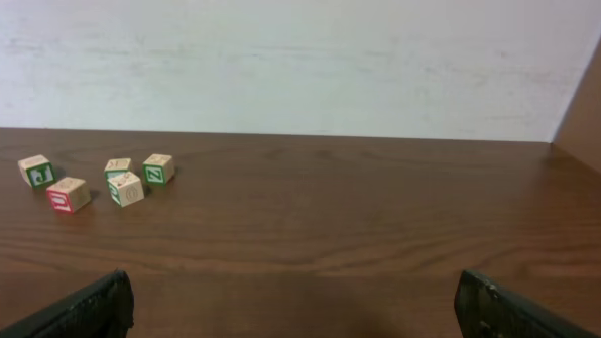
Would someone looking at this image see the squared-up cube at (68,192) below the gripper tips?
No.
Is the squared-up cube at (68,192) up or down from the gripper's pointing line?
Down.
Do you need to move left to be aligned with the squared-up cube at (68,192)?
yes
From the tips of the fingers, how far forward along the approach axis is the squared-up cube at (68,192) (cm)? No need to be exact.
About 26 cm.
